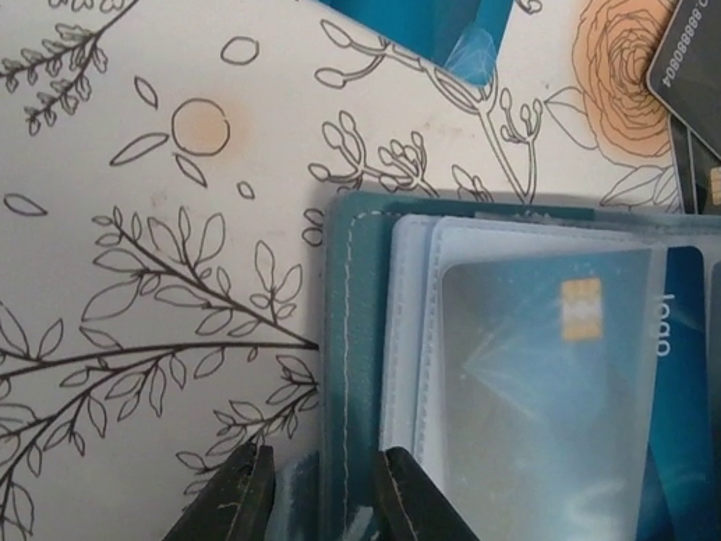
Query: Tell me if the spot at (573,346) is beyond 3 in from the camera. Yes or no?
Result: Yes
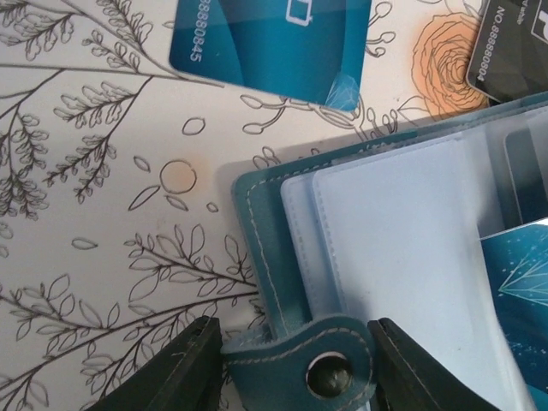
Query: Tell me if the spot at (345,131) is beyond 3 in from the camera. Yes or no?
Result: Yes
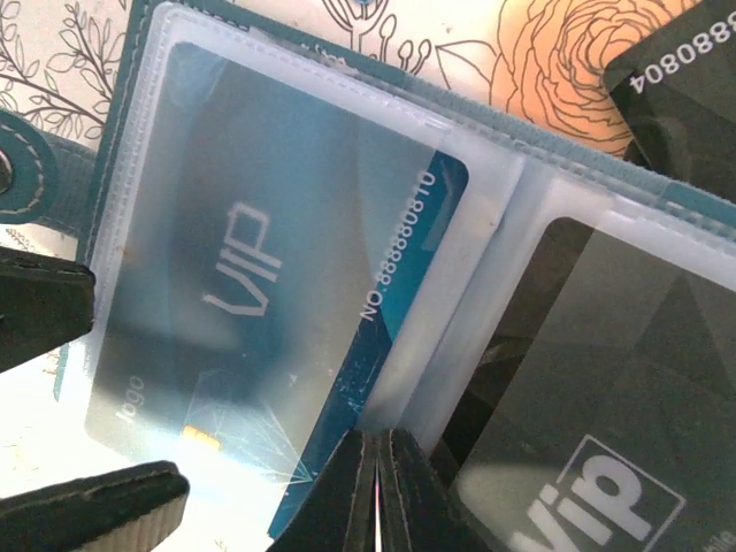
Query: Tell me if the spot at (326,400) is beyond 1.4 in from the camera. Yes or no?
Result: Yes
